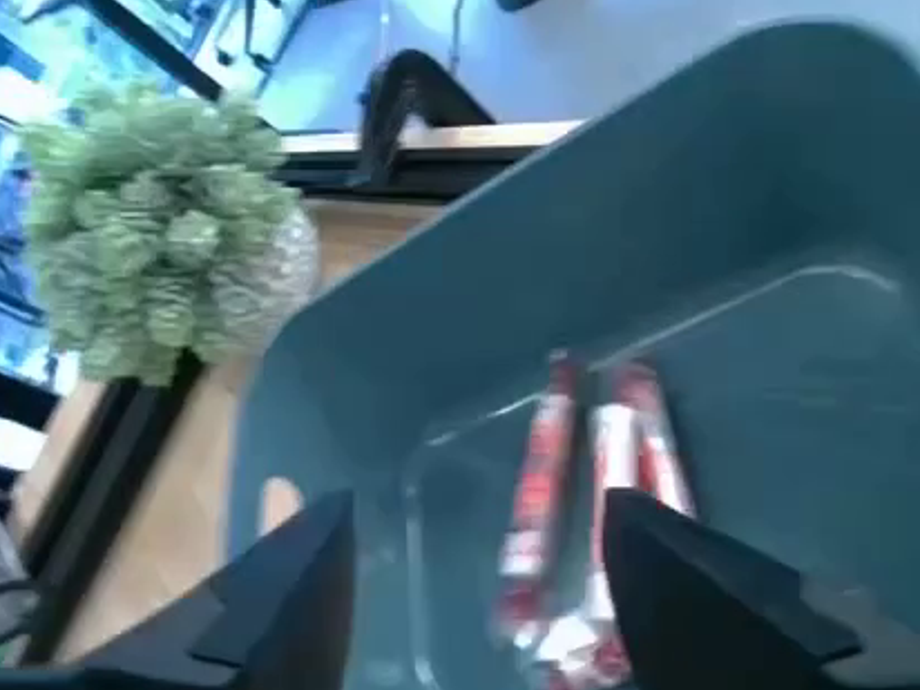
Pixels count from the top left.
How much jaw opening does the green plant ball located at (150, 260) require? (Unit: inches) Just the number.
4.6
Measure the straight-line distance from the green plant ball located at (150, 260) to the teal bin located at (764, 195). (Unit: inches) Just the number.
9.0
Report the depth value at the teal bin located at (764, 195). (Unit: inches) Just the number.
7.9
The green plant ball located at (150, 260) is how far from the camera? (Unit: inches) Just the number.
11.7
